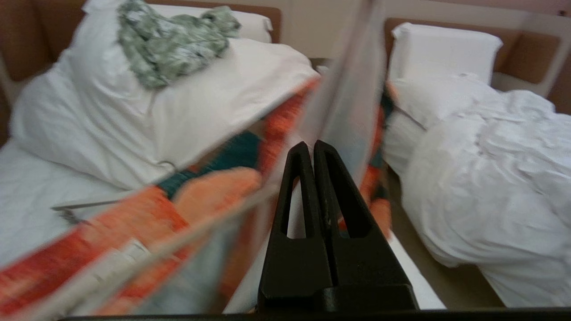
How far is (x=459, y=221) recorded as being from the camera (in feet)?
3.502

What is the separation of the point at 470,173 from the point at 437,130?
26.5cm

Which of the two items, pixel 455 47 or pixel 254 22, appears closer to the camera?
pixel 254 22

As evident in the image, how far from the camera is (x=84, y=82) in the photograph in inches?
32.64

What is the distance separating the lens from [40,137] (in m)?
0.903

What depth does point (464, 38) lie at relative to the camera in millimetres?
1699

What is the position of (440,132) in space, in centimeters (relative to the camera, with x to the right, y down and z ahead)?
(66.5, -13.8, 124.7)

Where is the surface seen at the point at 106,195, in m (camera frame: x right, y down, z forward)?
(-0.531, 0.093, 0.846)

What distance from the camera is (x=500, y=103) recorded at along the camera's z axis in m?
1.389

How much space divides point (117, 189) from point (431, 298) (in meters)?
0.906

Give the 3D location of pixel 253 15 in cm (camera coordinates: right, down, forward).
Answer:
(-16.5, -74.3, 144.1)

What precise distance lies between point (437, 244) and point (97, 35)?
4.489 feet

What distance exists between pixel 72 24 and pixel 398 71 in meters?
1.683

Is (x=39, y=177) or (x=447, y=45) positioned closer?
(x=39, y=177)

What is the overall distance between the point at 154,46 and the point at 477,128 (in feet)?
4.125

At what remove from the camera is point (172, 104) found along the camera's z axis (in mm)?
830

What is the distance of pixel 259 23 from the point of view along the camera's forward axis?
1436 millimetres

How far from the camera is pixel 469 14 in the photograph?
175.4 centimetres

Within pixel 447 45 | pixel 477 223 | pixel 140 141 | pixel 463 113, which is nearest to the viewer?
pixel 140 141

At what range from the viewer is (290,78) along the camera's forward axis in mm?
1094

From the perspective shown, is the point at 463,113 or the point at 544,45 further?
the point at 544,45

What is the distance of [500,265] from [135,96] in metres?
1.293

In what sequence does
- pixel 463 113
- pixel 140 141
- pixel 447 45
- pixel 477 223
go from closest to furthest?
1. pixel 140 141
2. pixel 477 223
3. pixel 463 113
4. pixel 447 45
